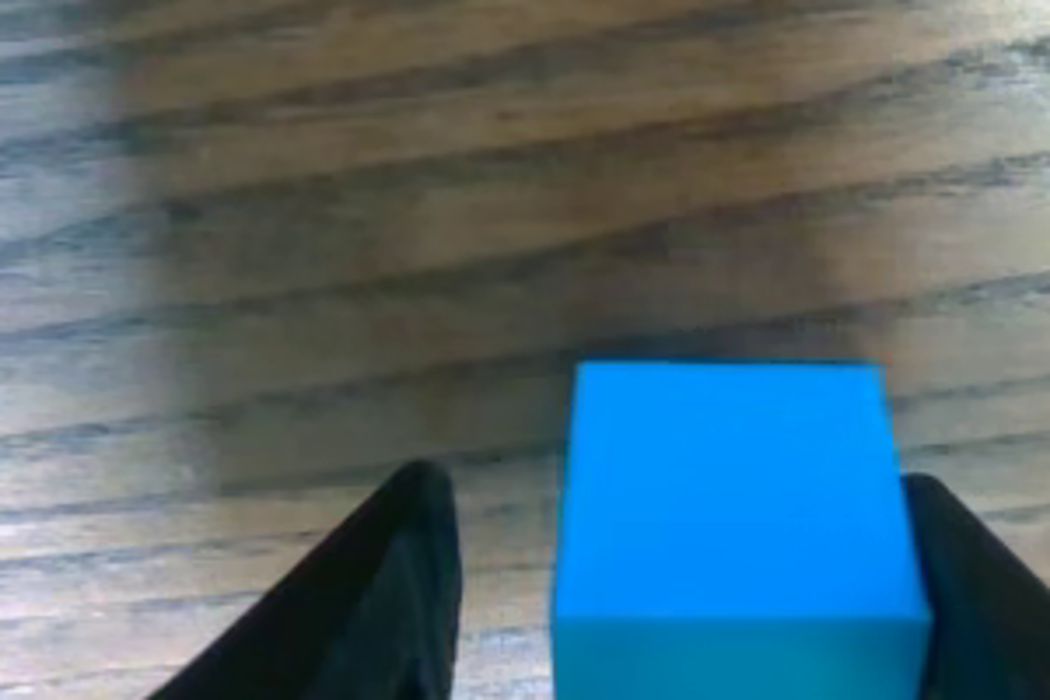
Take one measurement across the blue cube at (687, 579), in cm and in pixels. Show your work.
Real size ≈ 2.5 cm
Edge pixels: (558, 579), (918, 579)
Apparent size = 918 - 558 = 360 px
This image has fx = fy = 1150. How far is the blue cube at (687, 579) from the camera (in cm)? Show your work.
Depth = focal length · real size / apparent size = 1150 · 2.5 / 360 = 8.0 cm
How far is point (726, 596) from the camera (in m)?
0.077
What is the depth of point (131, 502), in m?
0.106
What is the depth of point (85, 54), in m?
0.083
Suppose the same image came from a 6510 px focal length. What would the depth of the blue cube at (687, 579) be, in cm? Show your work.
Depth = focal length · real size / apparent size = 6510 · 2.5 / 360 = 45.2 cm
